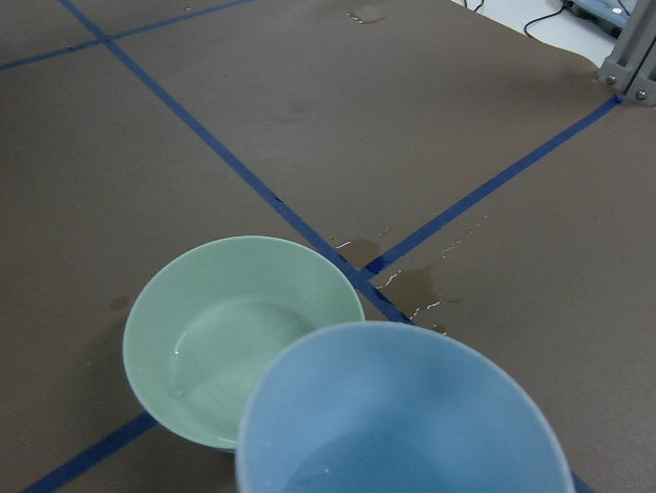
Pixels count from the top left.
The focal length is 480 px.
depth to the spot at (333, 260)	33.2 centimeters
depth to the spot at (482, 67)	51.2 centimeters
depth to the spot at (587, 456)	25.3 centimeters
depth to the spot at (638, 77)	46.9 centimeters
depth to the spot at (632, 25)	45.4 centimeters
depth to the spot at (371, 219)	35.8 centimeters
